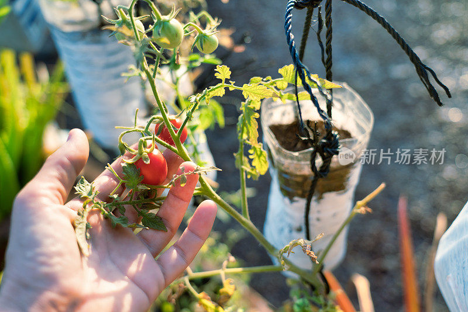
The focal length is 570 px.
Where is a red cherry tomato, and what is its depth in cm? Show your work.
Location: (153, 168)
Opposite edges: (151, 184), (155, 148)
Apparent size = √((155 - 151)² + (184 - 148)²) = 36 px
Actual size ≈ 2.8 cm
Depth = focal length · actual size / apparent size = 570 · 2.8 / 36 = 44.3 cm
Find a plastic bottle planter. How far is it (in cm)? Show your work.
Location: (301, 174)
Opposite edges: (298, 265), (340, 83)
Apparent size = √((340 - 298)² + (265 - 83)²) = 187 px
Actual size ≈ 17.2 cm
Depth = focal length · actual size / apparent size = 570 · 17.2 / 187 = 52.4 cm
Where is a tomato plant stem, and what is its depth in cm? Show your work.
Location: (236, 271)
Opposite edges: (186, 276), (281, 266)
Apparent size = √((281 - 186)² + (276 - 266)²) = 96 px
Actual size ≈ 8.0 cm
Depth = focal length · actual size / apparent size = 570 · 8.0 / 96 = 47.5 cm
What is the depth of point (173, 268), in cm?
47.9
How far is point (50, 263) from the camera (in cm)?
44.6
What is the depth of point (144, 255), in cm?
47.5
